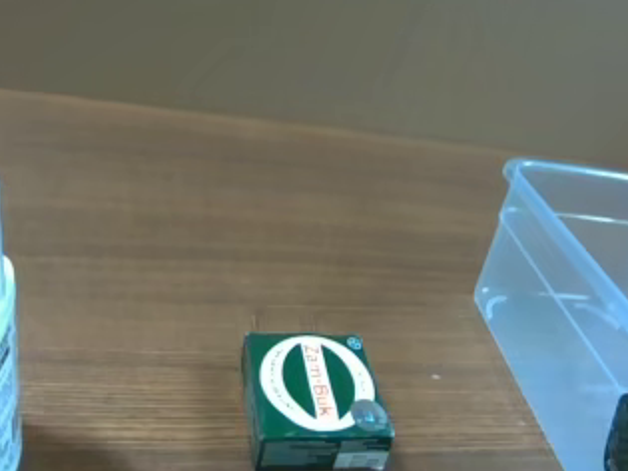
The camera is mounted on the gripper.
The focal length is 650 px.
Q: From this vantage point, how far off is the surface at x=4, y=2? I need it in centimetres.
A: 52.6 cm
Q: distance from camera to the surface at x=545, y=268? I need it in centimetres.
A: 36.1 cm
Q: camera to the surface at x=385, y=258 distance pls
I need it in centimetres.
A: 46.2 cm
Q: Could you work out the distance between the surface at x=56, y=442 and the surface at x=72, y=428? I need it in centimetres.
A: 0.9 cm
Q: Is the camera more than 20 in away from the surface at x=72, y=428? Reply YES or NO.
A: NO
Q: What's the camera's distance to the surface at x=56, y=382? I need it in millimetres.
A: 310 mm
